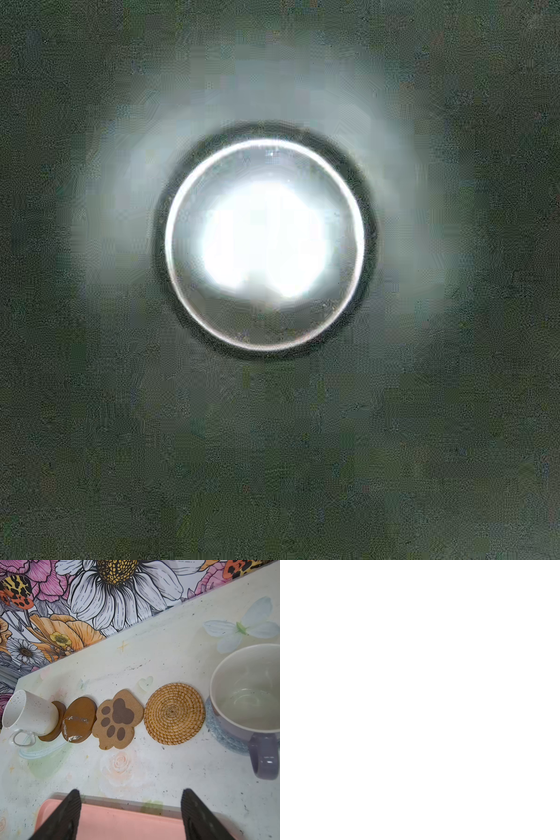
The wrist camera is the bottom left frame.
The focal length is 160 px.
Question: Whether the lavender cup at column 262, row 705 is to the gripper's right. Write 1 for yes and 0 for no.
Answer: 1

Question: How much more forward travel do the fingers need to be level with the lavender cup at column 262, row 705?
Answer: 13.0 centimeters

